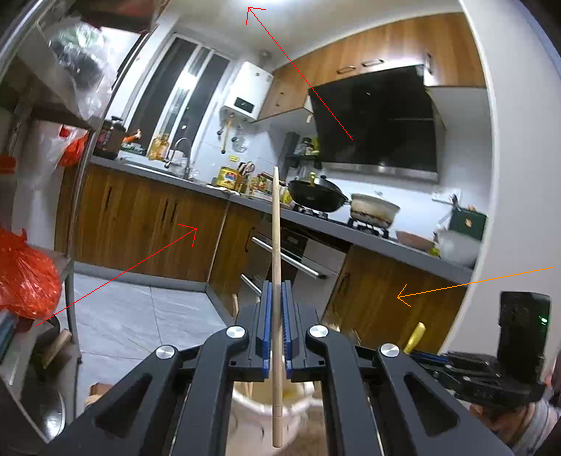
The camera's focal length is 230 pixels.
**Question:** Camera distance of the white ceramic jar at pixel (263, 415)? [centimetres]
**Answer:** About 12.4 cm

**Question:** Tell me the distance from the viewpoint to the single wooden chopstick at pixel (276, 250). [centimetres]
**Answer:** About 14.4 cm

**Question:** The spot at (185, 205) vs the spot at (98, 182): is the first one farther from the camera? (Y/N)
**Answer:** Y

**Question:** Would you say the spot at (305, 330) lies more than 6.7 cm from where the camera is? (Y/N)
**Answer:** Y

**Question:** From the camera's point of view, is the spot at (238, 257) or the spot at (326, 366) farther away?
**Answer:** The spot at (238, 257)

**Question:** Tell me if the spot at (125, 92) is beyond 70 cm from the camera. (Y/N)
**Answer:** Y

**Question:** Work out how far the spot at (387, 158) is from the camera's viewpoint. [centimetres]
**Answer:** About 117.5 cm

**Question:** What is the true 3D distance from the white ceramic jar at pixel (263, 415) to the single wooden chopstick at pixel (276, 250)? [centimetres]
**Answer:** About 12.6 cm

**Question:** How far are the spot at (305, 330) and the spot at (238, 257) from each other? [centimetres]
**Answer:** About 126.3 cm

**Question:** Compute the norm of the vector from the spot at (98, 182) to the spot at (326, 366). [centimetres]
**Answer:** About 151.6 cm

